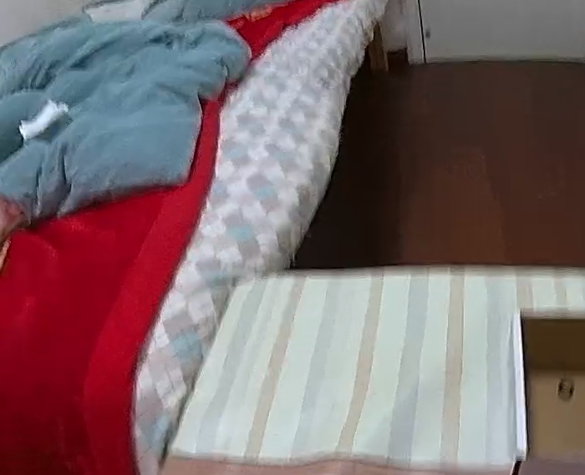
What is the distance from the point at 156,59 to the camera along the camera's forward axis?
960 mm

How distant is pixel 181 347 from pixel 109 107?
18.93 inches

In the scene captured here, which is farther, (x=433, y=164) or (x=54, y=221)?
(x=433, y=164)

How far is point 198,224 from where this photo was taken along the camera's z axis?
0.63 meters

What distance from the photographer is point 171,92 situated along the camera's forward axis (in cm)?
79.2

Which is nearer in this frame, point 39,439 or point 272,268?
point 39,439

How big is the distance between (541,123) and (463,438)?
1.60 meters

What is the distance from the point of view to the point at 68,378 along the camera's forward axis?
17.47 inches

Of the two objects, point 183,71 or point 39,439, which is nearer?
point 39,439

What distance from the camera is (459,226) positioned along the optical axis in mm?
1273

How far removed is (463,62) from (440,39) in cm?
15.2

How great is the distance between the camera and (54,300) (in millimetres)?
540

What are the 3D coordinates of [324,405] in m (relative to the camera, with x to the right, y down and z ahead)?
(0.026, 0.139, 0.410)

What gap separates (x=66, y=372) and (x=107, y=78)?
69.1cm

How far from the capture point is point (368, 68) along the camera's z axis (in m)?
2.35

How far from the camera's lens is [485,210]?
1.30m

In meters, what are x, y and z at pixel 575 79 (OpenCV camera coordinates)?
(1.162, -0.762, 1.929)

